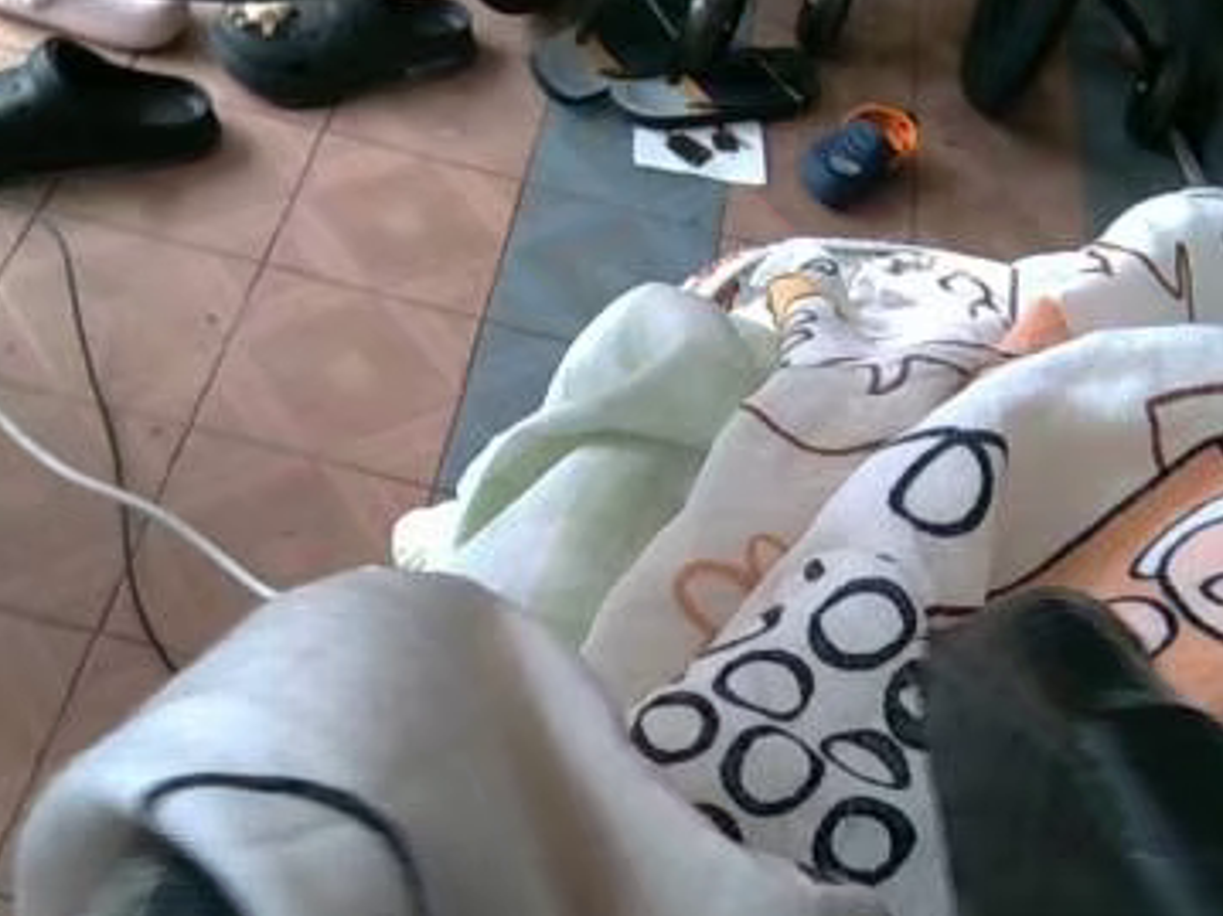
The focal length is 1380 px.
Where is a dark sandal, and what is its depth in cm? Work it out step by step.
Position in the image: (66, 110)
Endpoints: (47, 42), (63, 167)
Size in the image = sqrt((63 - 47)**2 + (167 - 42)**2) = 126 px
Physical size ~ 10.2 cm
Distance = focal length * physical size / size in the image = 1380 * 10.2 / 126 = 111.7 cm
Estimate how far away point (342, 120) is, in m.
1.274
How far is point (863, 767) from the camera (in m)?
0.106
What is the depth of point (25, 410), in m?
1.043
